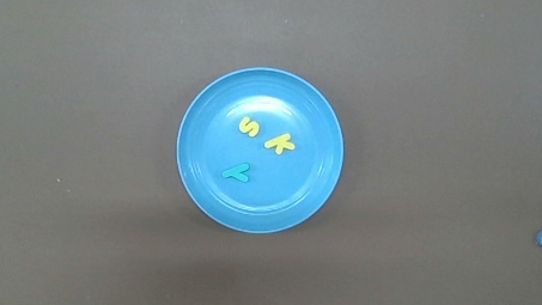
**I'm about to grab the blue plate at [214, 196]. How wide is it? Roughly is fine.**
199 mm

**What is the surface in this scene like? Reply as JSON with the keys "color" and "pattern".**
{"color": "grayish brown", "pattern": "plain"}

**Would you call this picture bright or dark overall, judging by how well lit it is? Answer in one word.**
Dark

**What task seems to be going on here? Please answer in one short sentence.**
It looks like small foam-like letters are being put onto or taken off a blue plate.

